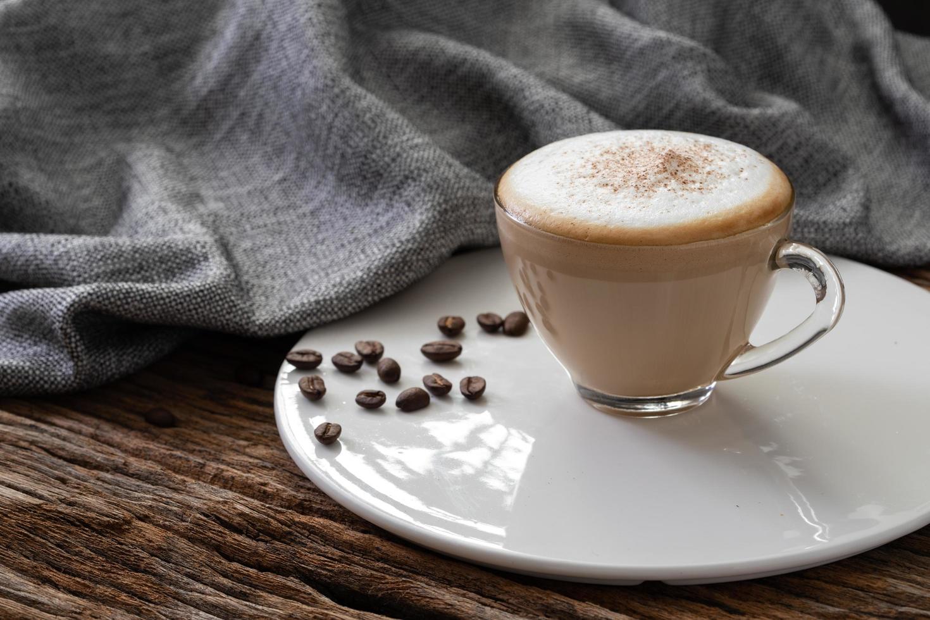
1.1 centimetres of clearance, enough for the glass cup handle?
No
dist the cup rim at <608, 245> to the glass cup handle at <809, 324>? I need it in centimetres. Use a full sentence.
The direct distance between the cup rim at <608, 245> and the glass cup handle at <809, 324> works out to 7.6 centimetres.
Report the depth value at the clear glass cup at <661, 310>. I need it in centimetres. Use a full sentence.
The distance from the camera to the clear glass cup at <661, 310> is 45.4 centimetres.
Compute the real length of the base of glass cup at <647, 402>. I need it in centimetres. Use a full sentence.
Judging from the image, the base of glass cup at <647, 402> is about 4.3 centimetres long.
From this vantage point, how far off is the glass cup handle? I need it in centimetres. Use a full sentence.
From where the picture was taken, the glass cup handle is about 46.7 centimetres away.
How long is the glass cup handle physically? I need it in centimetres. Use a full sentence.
Physically, the glass cup handle is about 4.5 centimetres in length.
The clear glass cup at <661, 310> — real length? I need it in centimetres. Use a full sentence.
In real life, the clear glass cup at <661, 310> is about 10.2 centimetres long.
